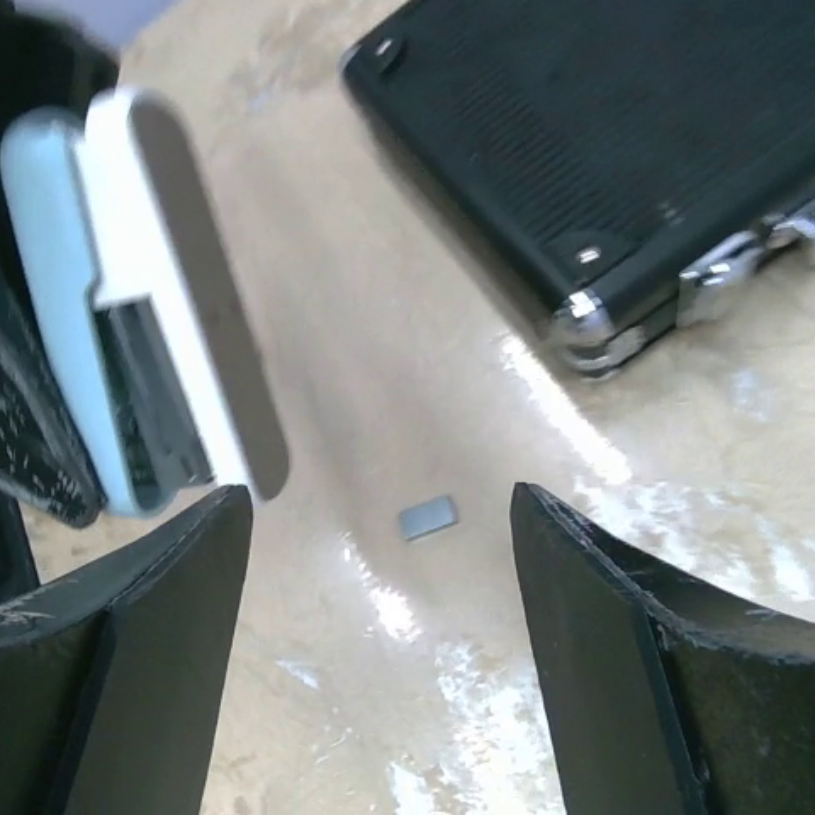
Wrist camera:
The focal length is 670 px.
Input: Figure out the distance from the fingertips to the black case at pixel (639, 151). Roughly is fine. Write numbers in words.
Output: seven inches
